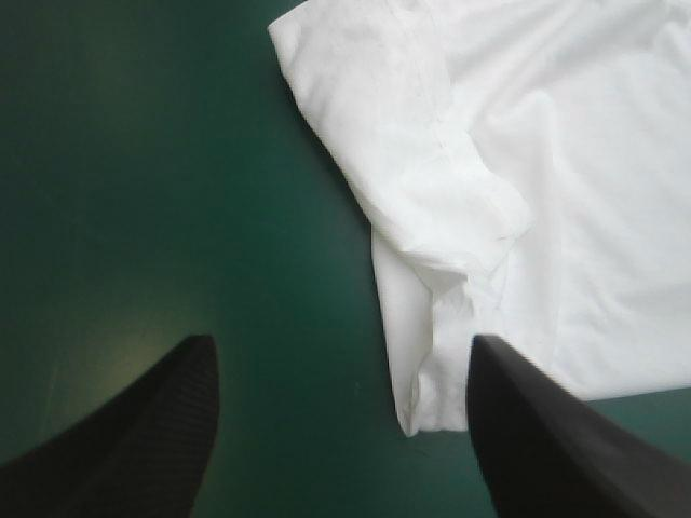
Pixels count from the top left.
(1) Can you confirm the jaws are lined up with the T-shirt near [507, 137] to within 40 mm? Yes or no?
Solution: No.
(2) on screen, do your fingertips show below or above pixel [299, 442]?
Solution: Above.
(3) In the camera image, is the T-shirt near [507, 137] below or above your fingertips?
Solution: Above.
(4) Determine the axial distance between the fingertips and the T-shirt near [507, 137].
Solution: 23.0 cm.
